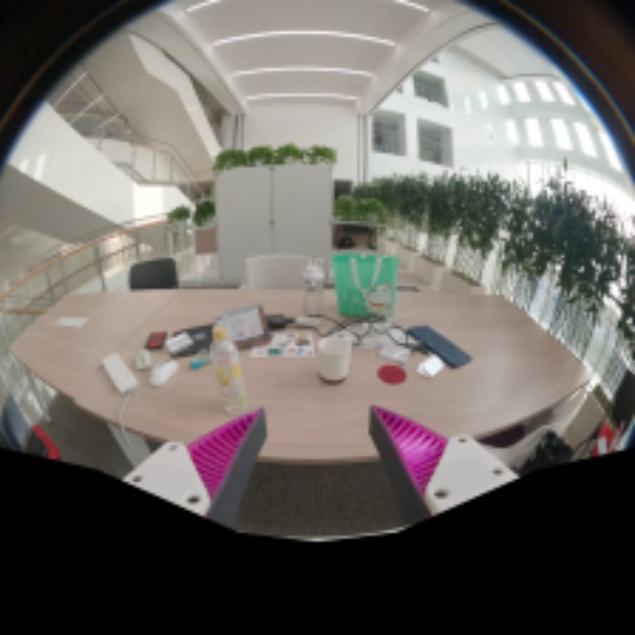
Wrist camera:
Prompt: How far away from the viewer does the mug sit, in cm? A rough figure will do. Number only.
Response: 63

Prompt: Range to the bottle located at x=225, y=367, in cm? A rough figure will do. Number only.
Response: 48

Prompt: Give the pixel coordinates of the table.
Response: x=446, y=401

